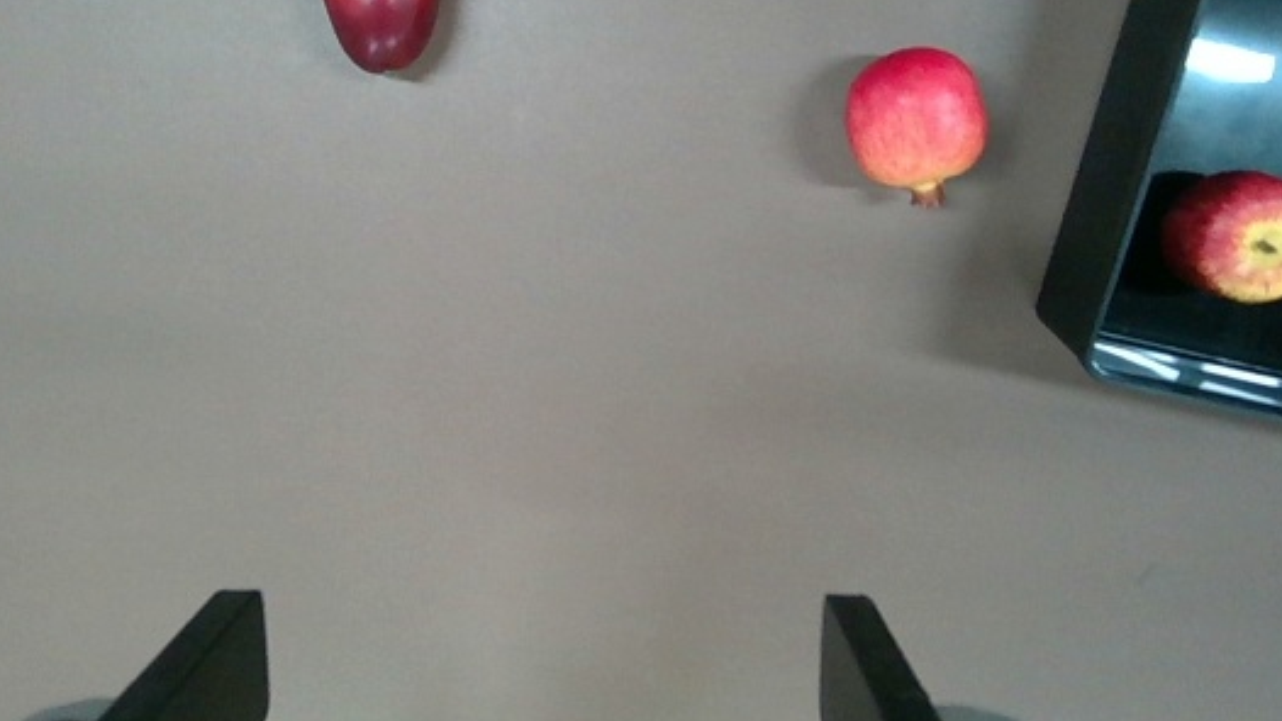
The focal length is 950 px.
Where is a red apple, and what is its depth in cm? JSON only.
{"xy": [1241, 235], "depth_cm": 49.8}
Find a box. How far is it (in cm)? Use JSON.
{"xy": [1241, 69], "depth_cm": 54.4}
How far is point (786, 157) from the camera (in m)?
0.577
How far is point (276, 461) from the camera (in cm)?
64.8
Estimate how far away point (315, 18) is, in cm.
58.7
